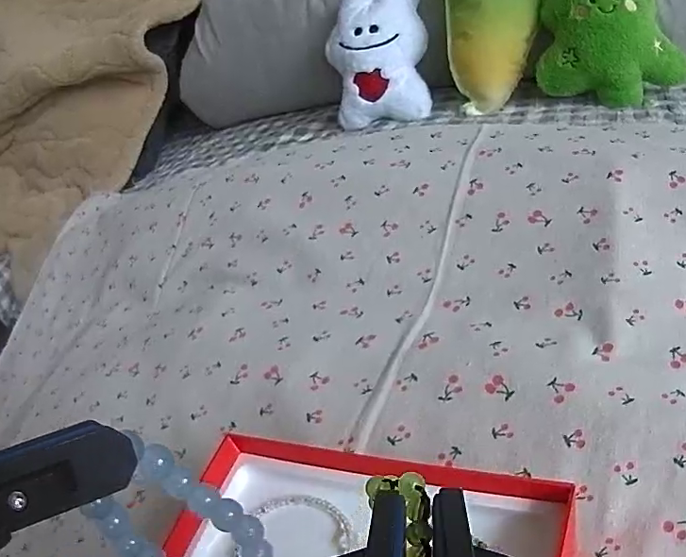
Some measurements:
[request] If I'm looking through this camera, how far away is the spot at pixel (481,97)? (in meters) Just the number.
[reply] 0.603
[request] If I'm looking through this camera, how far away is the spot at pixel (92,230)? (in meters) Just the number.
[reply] 0.728
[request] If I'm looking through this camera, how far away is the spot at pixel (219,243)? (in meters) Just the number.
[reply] 0.550
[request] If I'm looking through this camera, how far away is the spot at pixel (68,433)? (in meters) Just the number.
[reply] 0.143
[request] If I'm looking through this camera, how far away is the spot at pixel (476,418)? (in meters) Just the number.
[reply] 0.307
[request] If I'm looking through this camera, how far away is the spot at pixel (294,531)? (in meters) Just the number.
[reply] 0.256
